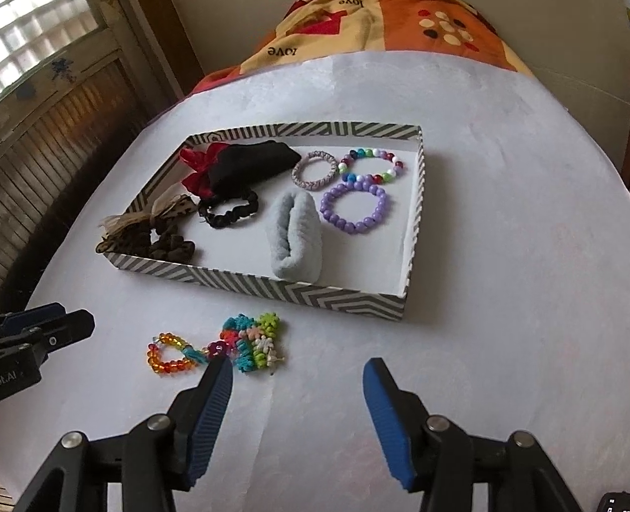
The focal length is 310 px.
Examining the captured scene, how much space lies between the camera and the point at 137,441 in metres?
0.059

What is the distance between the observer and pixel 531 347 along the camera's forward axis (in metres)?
0.183

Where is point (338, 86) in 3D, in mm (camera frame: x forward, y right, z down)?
(401, 38, -251)

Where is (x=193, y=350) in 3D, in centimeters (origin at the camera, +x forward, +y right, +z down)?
(21.8, -9.5, 7.3)

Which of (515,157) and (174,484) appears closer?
(174,484)

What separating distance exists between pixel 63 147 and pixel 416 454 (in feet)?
2.394

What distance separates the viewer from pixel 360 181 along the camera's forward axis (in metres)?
0.312

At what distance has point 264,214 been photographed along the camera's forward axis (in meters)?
0.314

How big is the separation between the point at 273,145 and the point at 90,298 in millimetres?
293

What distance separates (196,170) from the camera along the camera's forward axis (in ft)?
1.200

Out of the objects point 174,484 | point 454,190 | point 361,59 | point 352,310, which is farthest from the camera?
point 361,59

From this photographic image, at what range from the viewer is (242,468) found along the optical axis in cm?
16.8

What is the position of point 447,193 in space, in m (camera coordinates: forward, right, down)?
(0.291, 0.136, -0.067)

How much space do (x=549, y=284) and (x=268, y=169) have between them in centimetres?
31.4

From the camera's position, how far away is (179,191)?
347 millimetres

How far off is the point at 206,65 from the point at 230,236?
769mm

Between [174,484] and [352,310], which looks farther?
[352,310]

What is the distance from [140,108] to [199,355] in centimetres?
73.0

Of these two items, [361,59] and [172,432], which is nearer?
[172,432]

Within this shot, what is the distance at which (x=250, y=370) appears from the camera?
0.210 m

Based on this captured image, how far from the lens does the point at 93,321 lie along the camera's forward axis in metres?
0.159

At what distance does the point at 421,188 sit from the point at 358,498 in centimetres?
24.3

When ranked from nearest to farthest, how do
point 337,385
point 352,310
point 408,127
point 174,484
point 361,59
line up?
point 174,484 → point 337,385 → point 352,310 → point 408,127 → point 361,59
